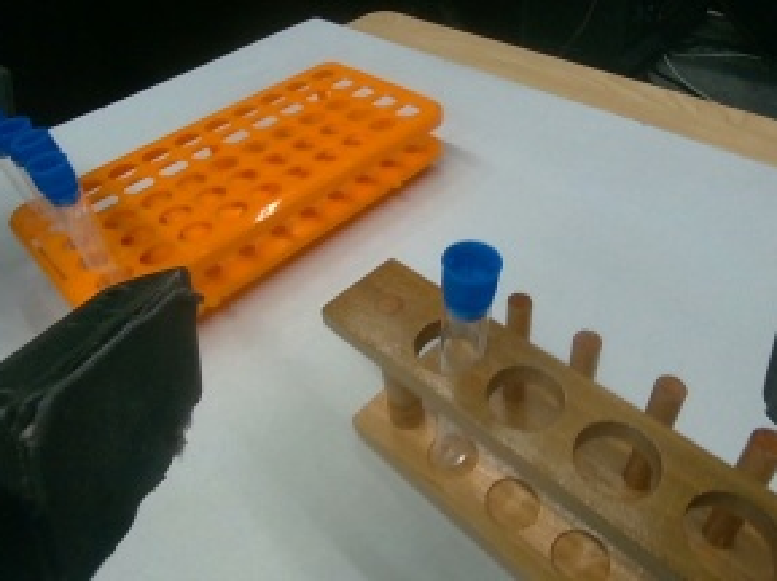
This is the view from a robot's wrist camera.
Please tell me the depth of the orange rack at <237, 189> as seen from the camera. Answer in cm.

Around 33 centimetres.

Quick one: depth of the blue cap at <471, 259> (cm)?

It's about 16 centimetres away.

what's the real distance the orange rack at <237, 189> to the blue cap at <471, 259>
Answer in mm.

211 millimetres

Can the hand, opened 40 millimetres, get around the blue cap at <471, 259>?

yes

